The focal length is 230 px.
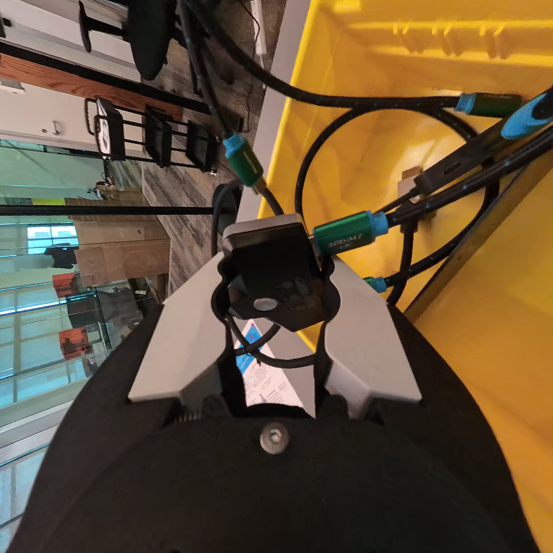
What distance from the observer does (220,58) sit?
1.535 meters

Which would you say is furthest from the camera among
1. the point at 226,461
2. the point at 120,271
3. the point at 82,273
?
the point at 120,271

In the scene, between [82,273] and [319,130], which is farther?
[82,273]

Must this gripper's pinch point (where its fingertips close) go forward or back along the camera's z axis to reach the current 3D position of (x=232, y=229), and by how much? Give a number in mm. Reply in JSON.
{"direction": "back", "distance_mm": 39}

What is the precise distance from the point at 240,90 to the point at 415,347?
1815 mm

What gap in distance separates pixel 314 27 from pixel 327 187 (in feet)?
0.375

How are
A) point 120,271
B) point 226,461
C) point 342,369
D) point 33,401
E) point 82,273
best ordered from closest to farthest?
point 226,461
point 342,369
point 82,273
point 120,271
point 33,401

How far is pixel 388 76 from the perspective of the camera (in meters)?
0.183

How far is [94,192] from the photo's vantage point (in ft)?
13.732

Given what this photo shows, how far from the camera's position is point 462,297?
0.191m

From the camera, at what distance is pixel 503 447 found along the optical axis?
156 millimetres

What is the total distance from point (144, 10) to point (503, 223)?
6.337ft

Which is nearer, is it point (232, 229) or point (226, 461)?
point (226, 461)

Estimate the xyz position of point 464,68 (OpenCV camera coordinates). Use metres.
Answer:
(0.112, -0.123, 0.138)

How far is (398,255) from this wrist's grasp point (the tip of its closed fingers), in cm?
13.6

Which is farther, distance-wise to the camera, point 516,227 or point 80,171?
point 80,171

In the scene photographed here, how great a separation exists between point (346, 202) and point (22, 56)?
164.2 centimetres

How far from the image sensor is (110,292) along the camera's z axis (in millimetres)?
4359

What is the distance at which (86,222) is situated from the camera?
2.722 meters

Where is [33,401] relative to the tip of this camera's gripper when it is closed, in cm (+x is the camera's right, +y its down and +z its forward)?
(-365.0, 188.9, 333.0)

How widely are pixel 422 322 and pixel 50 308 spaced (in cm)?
645.0

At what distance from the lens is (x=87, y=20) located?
126.3 centimetres

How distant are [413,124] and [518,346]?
19.2cm

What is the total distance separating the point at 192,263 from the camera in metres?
2.551

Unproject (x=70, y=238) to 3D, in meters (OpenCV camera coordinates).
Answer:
(-3.777, -0.701, 4.264)

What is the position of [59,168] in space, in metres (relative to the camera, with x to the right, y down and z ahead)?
(-3.461, -1.713, 3.695)

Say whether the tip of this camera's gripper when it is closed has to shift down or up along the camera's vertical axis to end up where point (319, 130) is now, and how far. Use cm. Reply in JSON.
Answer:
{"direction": "up", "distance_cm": 10.5}
